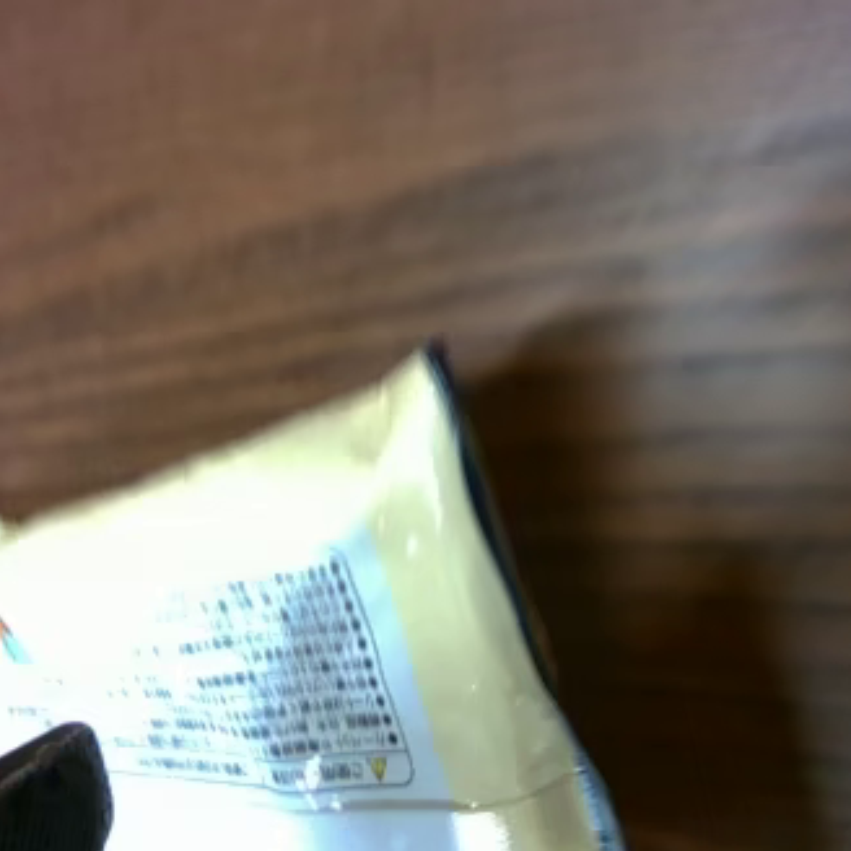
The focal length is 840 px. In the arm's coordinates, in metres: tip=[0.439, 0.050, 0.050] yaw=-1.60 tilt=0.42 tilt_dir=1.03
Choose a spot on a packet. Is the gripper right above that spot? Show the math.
Packet: at (252, 611)
Spot straight below the gripper: (629, 595)
Gap right in the image ≈ -0.053 m
Gap up in the image ≈ 0.001 m
Image right, in the arm's axes = (cos(yaw), sin(yaw)) = (cos(-1.60), sin(-1.60)) = (-0.029, -1.000)
Image up, in the arm's axes = (-sin(yaw), cos(yaw)) = (1.000, -0.029)
Move = gap right × image right + gap up × image up = -0.053 × (-0.029, -1.000) + 0.001 × (1.000, -0.029) = (0.003, 0.053) m
Target = tip + move = (0.439, 0.050) + (0.003, 0.053) = (0.442, 0.103) m
Distance to move = √(0.003² + 0.053²) = 0.053 m
Lined up (within 0.02 m)? 0.053 ≥ 0.02, so no
